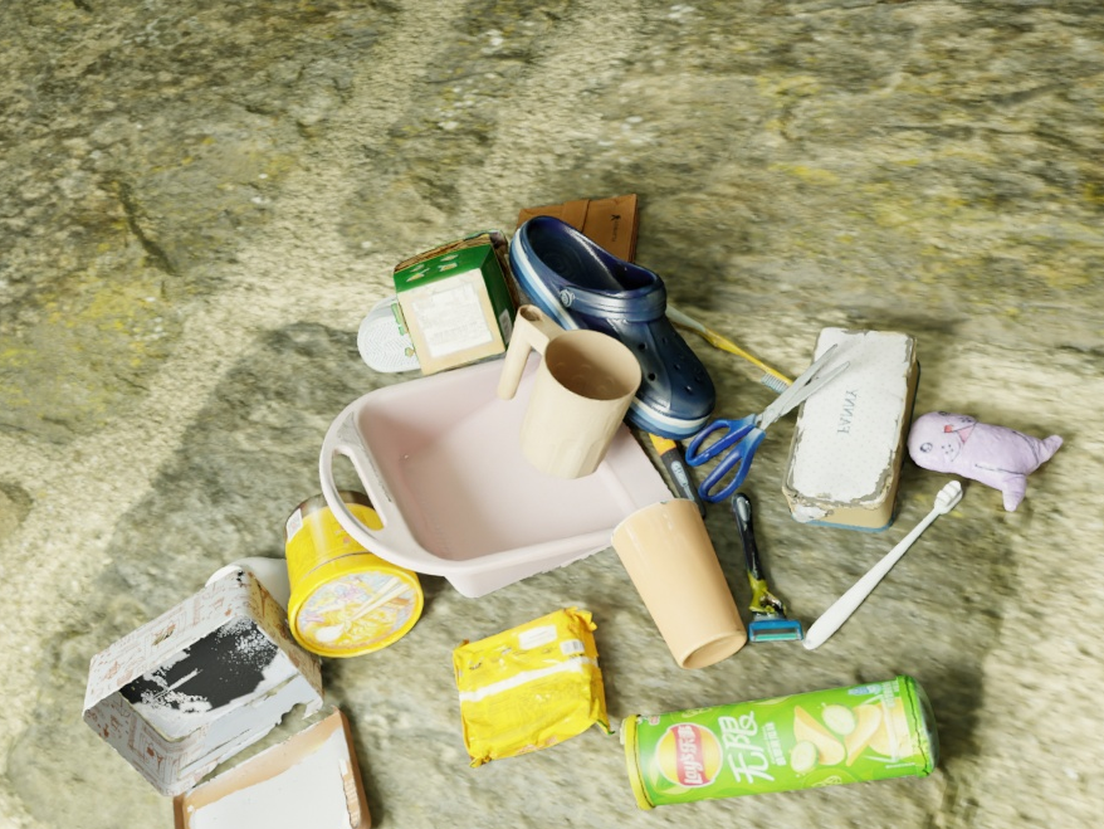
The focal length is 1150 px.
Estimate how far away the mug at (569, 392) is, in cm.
98.7
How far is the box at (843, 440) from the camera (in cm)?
96.0
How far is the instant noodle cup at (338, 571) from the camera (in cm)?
104.4
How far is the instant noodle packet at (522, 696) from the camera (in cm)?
95.5
